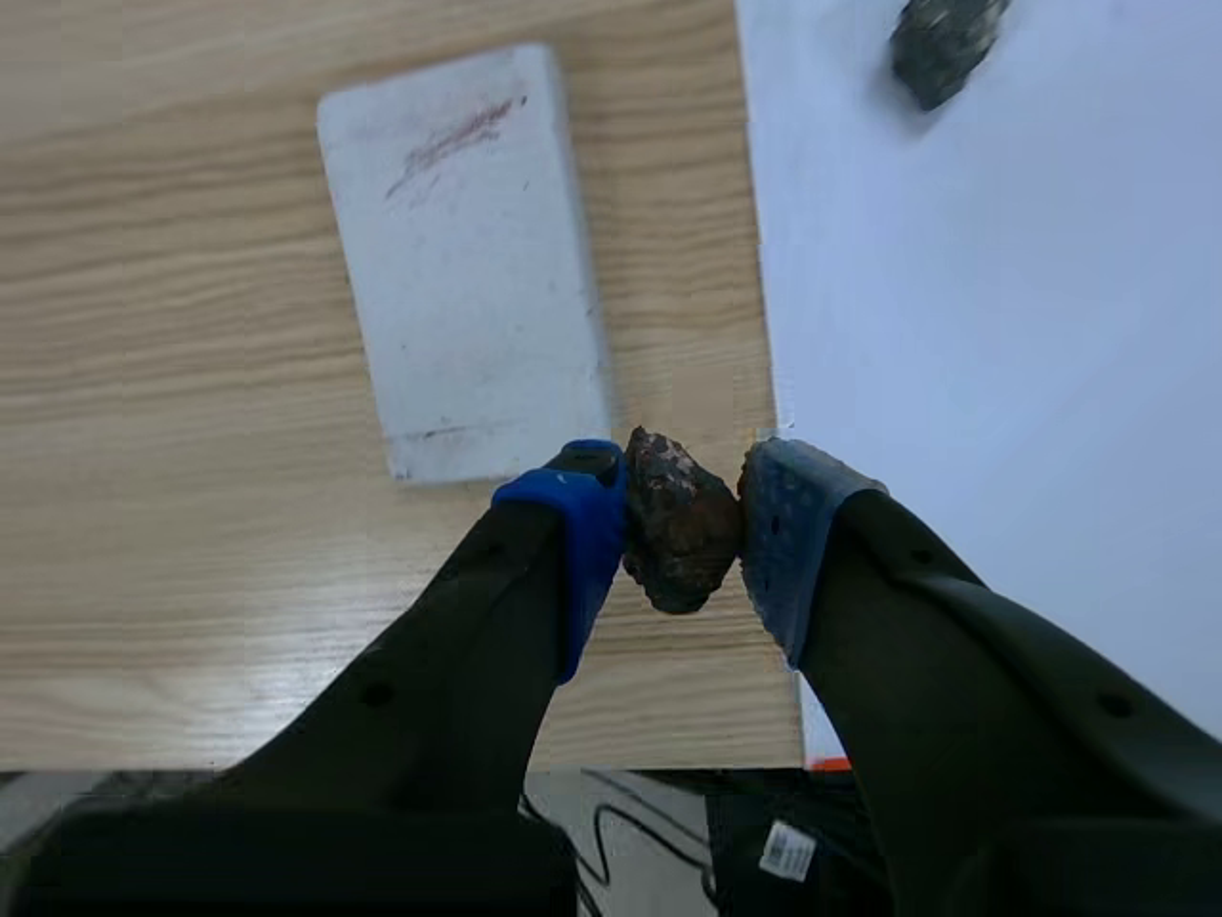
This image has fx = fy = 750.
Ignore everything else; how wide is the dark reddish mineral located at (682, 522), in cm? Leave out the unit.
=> 2.1
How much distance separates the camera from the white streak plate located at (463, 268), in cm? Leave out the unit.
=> 18.5
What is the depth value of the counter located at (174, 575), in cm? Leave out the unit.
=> 23.6
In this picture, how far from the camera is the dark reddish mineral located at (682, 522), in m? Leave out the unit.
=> 0.135
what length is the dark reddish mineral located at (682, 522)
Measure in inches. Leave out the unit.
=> 1.2
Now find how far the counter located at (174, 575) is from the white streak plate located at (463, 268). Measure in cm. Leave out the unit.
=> 14.1
